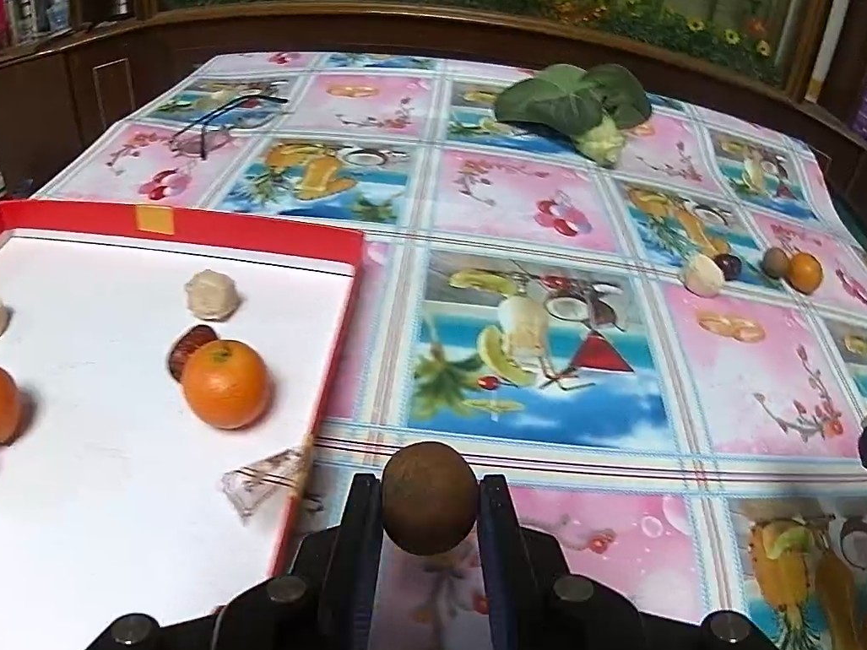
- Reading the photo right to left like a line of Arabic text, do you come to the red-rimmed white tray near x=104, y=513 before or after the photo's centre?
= after
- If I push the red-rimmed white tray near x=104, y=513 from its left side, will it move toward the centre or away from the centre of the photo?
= toward the centre
